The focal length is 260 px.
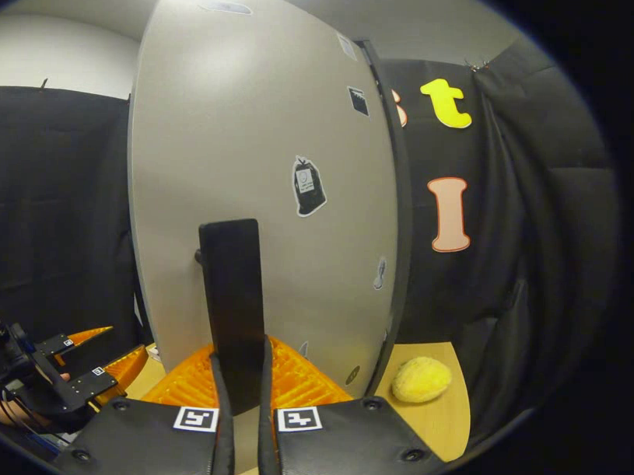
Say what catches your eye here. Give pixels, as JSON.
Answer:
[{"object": "dark upright handle", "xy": [231, 298]}]

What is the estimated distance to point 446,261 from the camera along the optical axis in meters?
0.353

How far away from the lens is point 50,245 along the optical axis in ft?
1.190

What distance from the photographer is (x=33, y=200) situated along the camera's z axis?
299mm

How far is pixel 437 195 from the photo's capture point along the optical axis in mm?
346

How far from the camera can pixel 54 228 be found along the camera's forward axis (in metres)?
0.371

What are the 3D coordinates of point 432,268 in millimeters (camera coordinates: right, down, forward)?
(182, 53, 356)

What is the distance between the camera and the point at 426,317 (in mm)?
365

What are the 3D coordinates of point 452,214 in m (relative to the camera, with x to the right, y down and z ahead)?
(0.214, -0.037, 0.345)

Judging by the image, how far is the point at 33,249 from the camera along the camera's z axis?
0.314m

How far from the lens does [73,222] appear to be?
42.8 centimetres

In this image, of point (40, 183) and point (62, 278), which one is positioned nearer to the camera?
point (40, 183)

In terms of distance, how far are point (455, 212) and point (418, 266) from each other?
0.360 feet

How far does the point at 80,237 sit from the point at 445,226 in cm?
84.8

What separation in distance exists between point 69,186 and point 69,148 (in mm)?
125

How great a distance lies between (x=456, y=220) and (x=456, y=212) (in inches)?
0.51

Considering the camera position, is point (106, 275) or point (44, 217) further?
point (106, 275)

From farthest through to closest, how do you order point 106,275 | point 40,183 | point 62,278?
point 106,275 → point 62,278 → point 40,183
